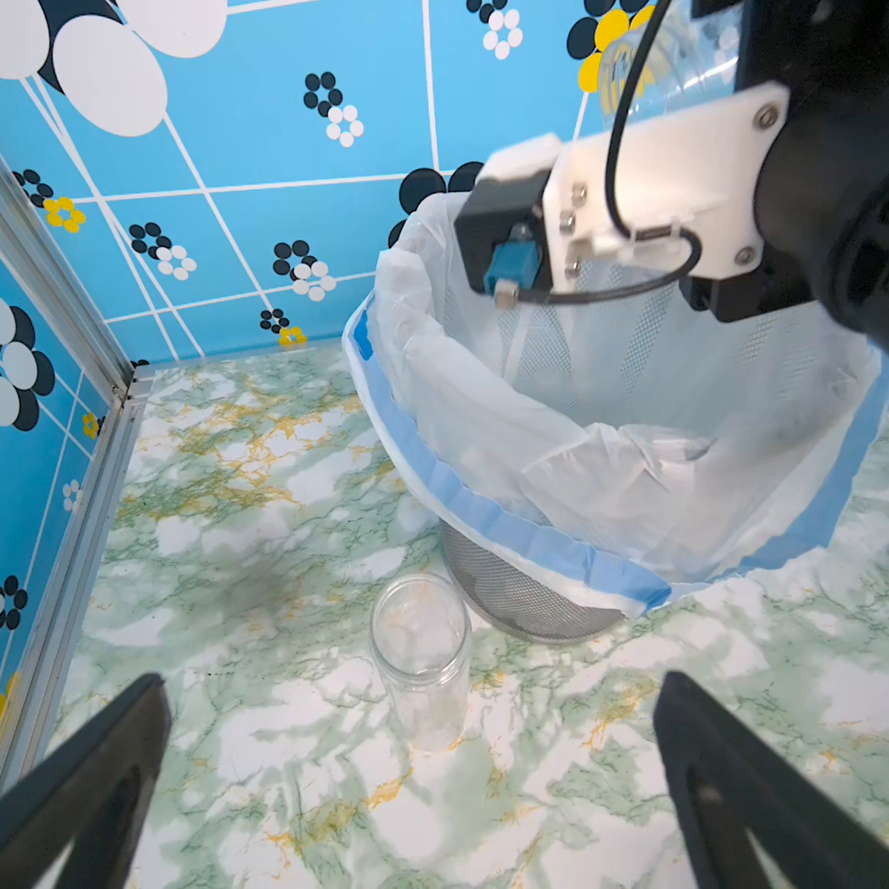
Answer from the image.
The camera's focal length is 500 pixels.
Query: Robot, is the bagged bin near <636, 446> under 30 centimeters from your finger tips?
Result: Yes
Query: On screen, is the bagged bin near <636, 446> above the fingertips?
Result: Yes
